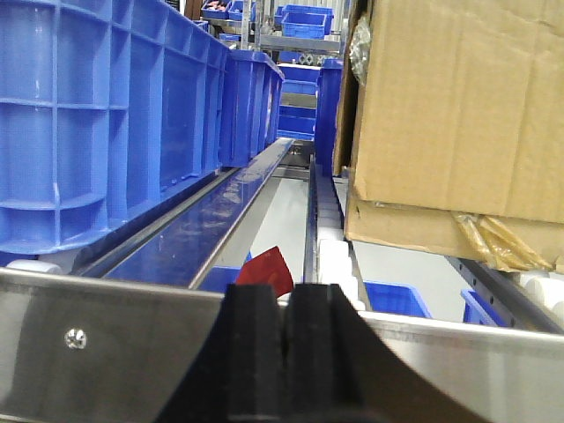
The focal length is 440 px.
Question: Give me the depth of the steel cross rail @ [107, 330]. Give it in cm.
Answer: approximately 19.4 cm

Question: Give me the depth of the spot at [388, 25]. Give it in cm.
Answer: approximately 30.2 cm

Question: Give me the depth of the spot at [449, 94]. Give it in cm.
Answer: approximately 30.2 cm

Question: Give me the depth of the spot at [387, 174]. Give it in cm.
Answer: approximately 32.1 cm

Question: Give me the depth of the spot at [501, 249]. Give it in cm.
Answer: approximately 32.1 cm

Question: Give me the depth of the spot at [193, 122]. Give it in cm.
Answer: approximately 47.3 cm

